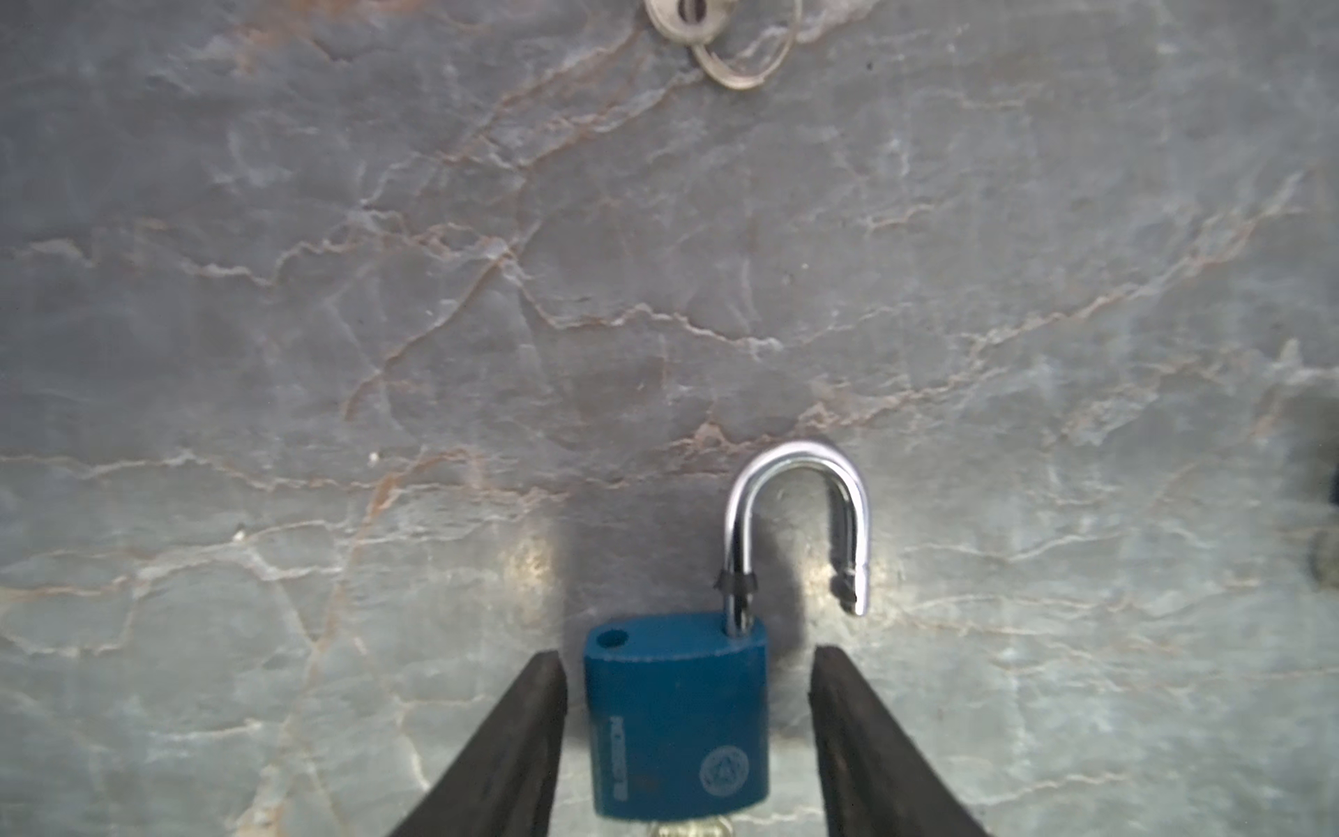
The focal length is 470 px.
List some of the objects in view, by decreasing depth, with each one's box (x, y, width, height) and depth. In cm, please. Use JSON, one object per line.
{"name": "blue padlock", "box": [584, 441, 285, 381], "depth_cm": 8.9}
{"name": "metal key ring", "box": [690, 0, 113, 91], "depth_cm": 8.9}

